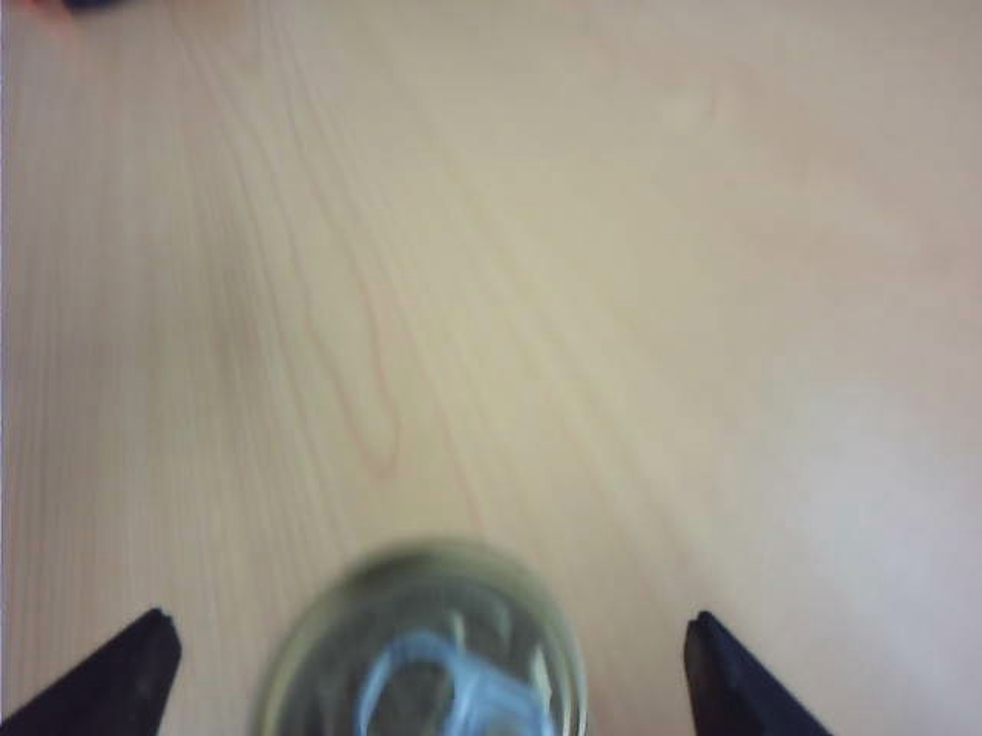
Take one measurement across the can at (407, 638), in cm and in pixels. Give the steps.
Actual size ≈ 8.3 cm
Edge pixels: (287, 638), (574, 638)
Apparent size = 574 - 287 = 287 px
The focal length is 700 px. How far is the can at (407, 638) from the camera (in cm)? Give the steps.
Distance from the camera = focal length · actual size / apparent size = 700 · 8.3 / 287 = 20.2 cm
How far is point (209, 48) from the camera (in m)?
0.517
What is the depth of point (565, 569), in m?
0.205
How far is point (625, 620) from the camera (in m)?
0.193
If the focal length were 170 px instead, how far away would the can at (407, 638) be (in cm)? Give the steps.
Distance from the camera = focal length · actual size / apparent size = 170 · 8.3 / 287 = 4.9 cm
